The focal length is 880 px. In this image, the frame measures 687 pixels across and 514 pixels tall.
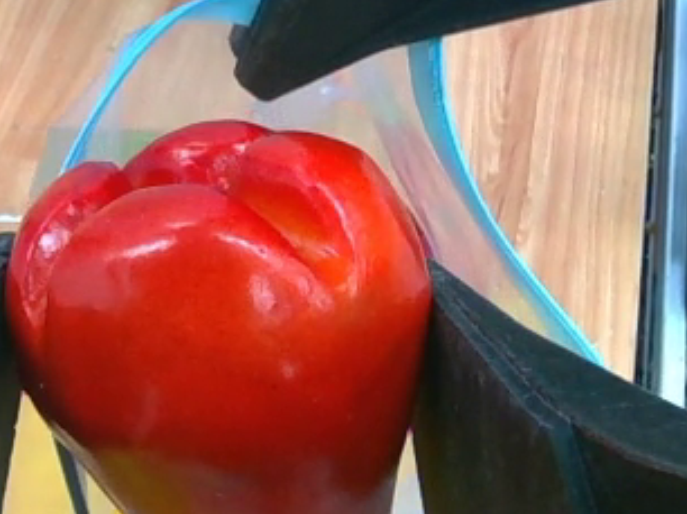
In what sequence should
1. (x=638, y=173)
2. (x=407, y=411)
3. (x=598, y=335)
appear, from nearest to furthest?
(x=407, y=411)
(x=598, y=335)
(x=638, y=173)

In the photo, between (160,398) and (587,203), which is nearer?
(160,398)

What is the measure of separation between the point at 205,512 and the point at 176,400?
2.0 centimetres

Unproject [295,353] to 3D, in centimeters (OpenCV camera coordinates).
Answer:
(-0.6, 1.2, 10.9)

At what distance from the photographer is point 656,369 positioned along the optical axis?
41.7 cm

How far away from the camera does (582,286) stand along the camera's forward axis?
424 millimetres

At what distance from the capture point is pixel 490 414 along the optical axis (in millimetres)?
105

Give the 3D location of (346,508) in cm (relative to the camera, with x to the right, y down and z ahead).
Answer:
(0.0, 3.5, 12.9)

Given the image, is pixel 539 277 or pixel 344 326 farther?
pixel 539 277

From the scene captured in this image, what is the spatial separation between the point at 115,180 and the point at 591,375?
68 mm

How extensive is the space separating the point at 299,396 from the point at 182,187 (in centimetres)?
3.0

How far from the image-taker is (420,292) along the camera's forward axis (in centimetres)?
12.5

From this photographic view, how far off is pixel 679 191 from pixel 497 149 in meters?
0.09

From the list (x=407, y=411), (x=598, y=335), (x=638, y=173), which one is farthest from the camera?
(x=638, y=173)

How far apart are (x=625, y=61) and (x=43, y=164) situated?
30.7 centimetres

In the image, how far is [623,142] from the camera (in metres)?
0.46

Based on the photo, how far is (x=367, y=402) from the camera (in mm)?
119

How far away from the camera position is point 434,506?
0.13 metres

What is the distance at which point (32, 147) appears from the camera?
41.6 centimetres

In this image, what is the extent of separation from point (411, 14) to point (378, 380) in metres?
0.08

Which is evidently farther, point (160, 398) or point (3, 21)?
point (3, 21)

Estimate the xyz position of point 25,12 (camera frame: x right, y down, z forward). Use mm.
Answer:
(-171, -132, 446)

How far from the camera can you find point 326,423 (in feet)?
0.38
